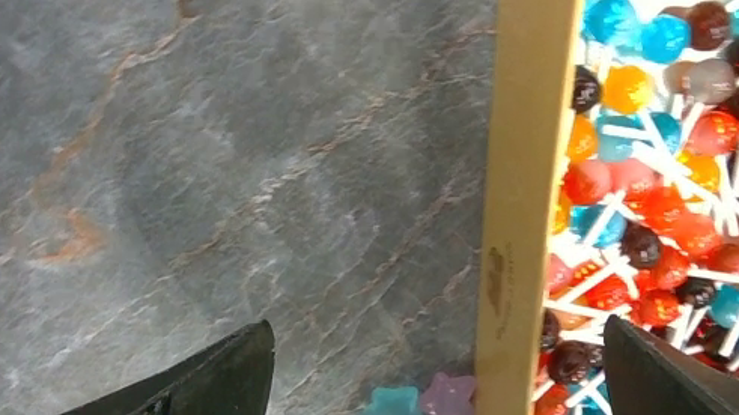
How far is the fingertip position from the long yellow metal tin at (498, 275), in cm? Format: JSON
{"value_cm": 3.3}
